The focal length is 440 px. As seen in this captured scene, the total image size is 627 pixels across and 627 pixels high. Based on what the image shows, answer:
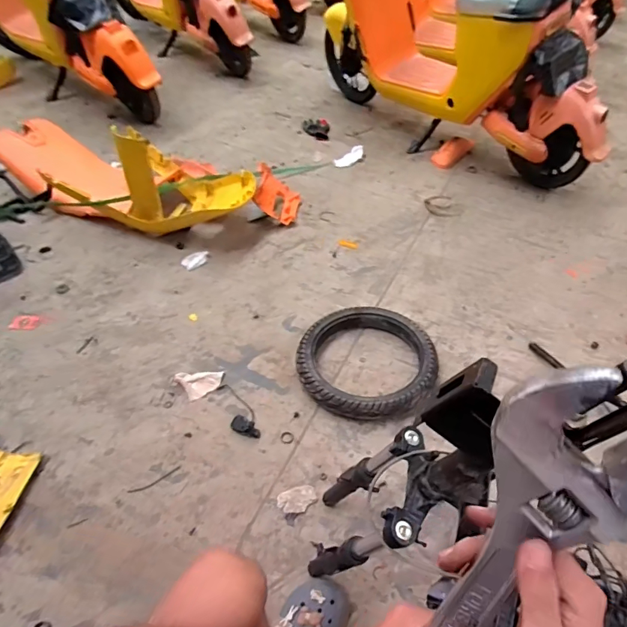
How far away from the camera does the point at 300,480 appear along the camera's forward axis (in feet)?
3.13

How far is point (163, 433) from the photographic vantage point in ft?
3.45

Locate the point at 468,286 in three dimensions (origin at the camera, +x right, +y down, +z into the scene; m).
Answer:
(0.512, -0.087, 1.404)

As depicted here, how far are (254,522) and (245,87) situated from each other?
8.109 ft

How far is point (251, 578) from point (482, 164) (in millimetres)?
1941

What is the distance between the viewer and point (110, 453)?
1017 mm

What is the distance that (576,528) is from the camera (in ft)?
0.72

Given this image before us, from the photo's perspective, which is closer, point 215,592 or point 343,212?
point 215,592

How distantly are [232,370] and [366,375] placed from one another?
35.8 cm

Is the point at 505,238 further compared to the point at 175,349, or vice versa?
the point at 505,238

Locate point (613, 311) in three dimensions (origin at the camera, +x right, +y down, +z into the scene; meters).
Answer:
(0.945, -0.008, 1.286)

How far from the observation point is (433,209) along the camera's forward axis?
1714 mm

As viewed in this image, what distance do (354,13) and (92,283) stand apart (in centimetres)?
152.9

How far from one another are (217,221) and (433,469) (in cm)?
129.4

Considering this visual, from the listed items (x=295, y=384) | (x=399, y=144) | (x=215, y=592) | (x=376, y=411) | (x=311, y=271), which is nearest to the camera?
(x=215, y=592)

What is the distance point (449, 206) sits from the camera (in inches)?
67.73

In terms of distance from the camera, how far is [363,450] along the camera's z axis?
1004 mm

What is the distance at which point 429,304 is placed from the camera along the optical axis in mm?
1349

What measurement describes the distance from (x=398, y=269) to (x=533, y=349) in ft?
1.65

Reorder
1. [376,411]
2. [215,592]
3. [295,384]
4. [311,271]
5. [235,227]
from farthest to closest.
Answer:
[235,227] → [311,271] → [295,384] → [376,411] → [215,592]

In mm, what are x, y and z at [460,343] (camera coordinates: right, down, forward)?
(428, 88, 1227)

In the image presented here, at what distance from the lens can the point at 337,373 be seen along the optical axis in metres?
1.17

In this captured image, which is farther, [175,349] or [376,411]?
[175,349]
